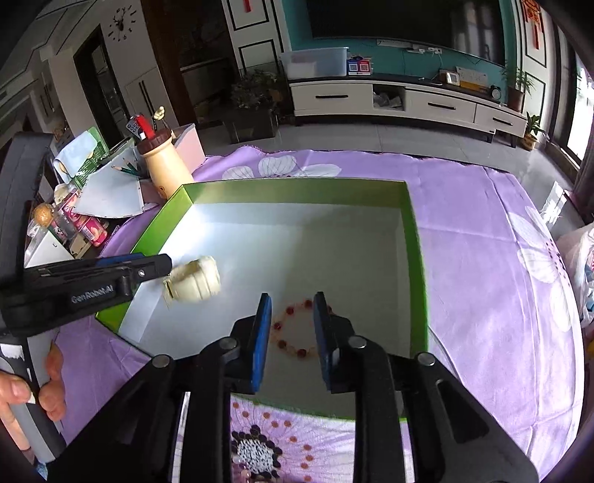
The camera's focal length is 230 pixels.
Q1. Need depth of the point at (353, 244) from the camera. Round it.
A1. ~25 cm

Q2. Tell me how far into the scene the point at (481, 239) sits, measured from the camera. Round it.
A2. ~22 cm

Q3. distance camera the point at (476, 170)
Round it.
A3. ~32 cm

